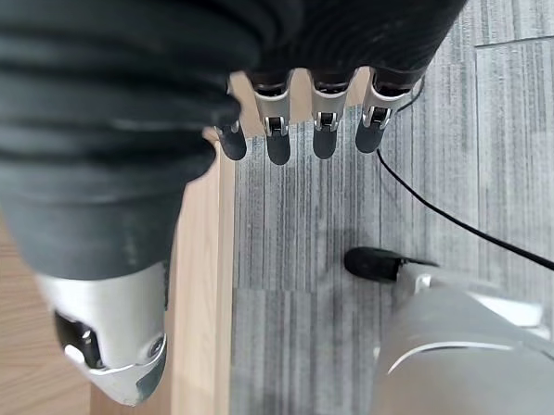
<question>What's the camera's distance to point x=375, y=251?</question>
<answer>580 mm</answer>
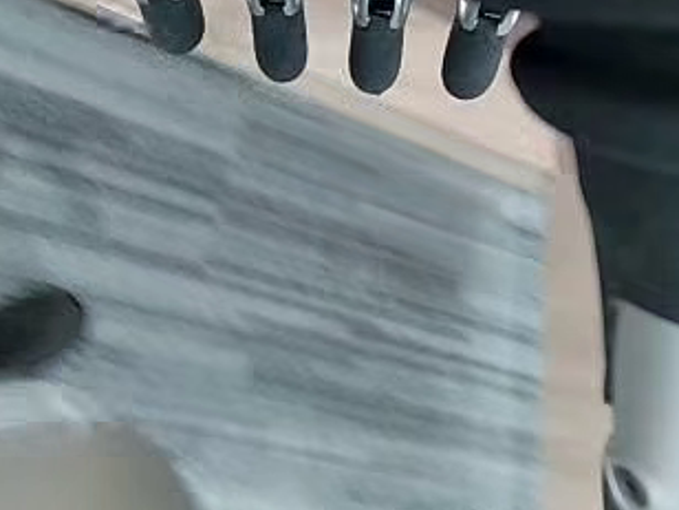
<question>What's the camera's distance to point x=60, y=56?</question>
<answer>597 mm</answer>
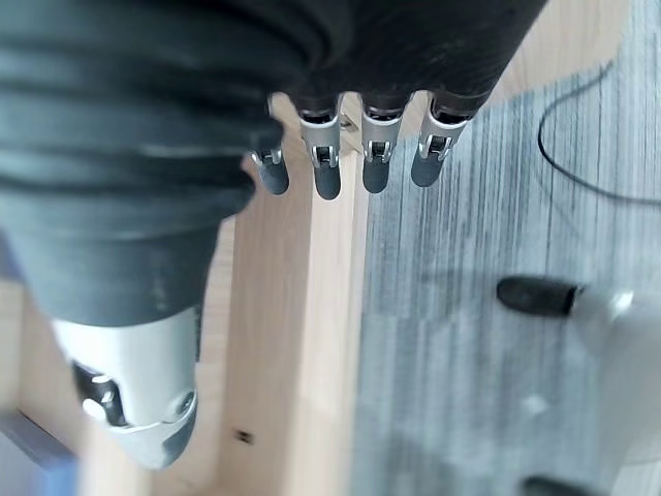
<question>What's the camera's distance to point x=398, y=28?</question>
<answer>58 mm</answer>
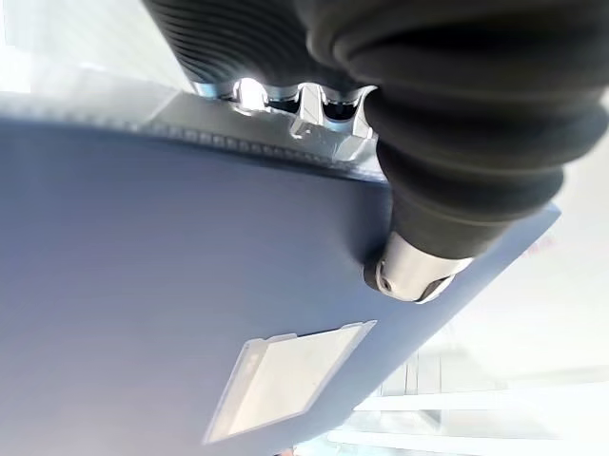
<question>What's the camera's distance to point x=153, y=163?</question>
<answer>61 mm</answer>
